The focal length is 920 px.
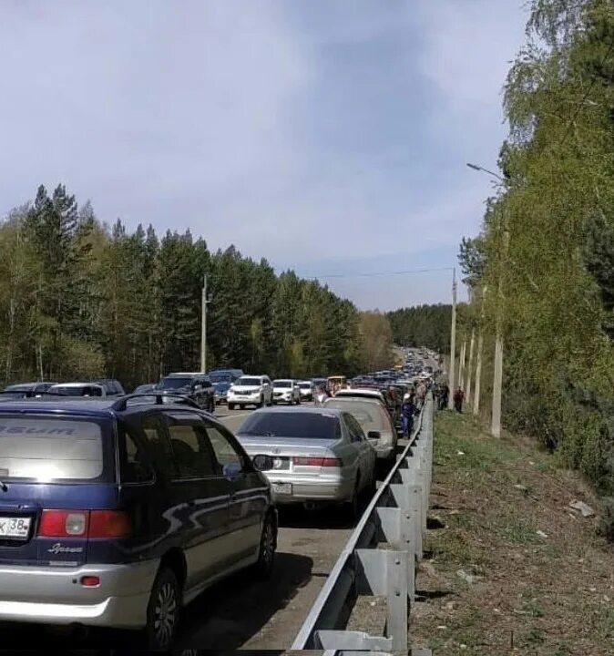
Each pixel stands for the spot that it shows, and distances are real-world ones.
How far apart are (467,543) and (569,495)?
12.0m

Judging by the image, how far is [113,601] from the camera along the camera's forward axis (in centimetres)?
545

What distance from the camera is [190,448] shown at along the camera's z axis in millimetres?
7102

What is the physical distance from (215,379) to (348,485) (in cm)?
4595

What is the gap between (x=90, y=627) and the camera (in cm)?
575

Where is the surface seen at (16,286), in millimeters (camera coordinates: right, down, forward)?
(-16403, -2343, 52062)

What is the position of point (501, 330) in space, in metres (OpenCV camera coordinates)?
(6.27, 0.07, 29.70)

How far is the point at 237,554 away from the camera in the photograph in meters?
7.64

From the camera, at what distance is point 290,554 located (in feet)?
32.8

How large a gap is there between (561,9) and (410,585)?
20738 mm

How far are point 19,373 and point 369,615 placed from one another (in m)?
48.3

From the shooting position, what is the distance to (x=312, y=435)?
492 inches

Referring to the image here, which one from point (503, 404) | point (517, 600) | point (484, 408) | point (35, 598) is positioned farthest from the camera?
point (484, 408)

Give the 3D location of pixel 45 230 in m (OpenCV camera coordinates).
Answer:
(-17.17, -6.42, 60.38)

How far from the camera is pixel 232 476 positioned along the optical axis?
766 cm

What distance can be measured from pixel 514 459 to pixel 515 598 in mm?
19311

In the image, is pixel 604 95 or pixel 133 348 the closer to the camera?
pixel 604 95

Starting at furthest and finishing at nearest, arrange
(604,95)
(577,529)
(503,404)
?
1. (503,404)
2. (604,95)
3. (577,529)

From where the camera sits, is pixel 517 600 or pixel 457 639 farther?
pixel 517 600

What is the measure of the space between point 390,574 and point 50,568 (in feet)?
6.57

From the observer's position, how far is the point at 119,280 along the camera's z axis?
7638cm

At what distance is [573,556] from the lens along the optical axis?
1231 cm

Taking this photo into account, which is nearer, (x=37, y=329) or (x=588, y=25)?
(x=588, y=25)
